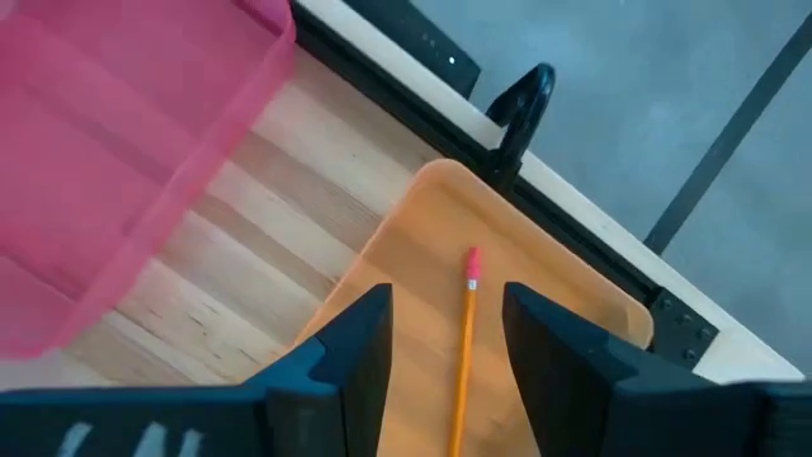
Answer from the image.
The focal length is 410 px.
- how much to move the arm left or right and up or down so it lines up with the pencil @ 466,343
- Move the gripper 3 centimetres right and 14 centimetres down.
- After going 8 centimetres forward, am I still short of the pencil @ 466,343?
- yes
